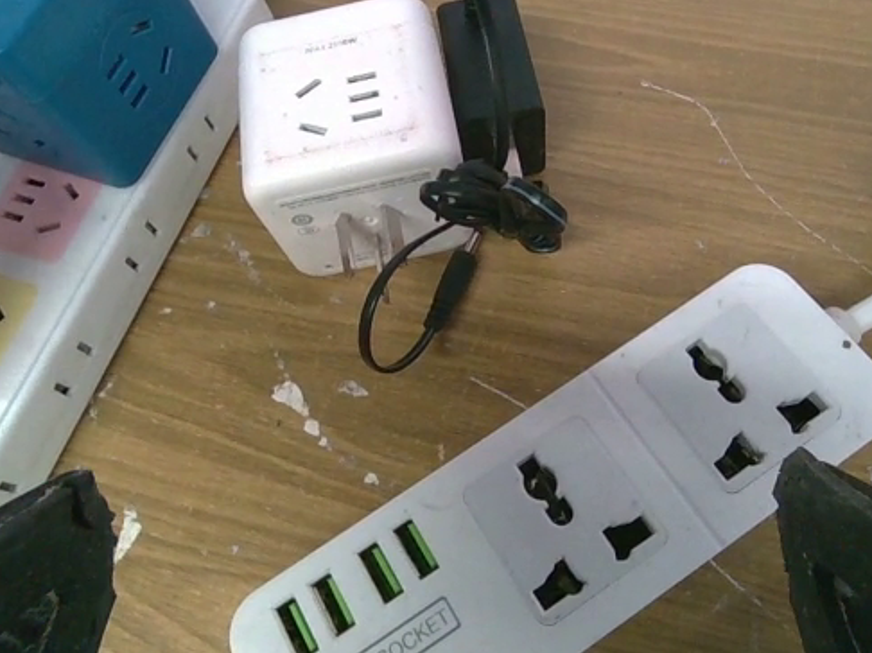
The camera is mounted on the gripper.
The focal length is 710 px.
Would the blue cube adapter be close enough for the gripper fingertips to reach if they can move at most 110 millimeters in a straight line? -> no
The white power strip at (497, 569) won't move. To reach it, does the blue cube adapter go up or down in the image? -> down
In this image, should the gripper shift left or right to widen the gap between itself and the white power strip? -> left
